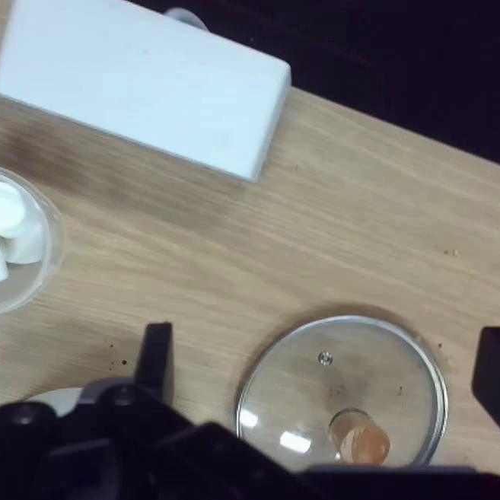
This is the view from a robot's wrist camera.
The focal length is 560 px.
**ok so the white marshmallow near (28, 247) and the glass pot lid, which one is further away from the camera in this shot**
glass pot lid

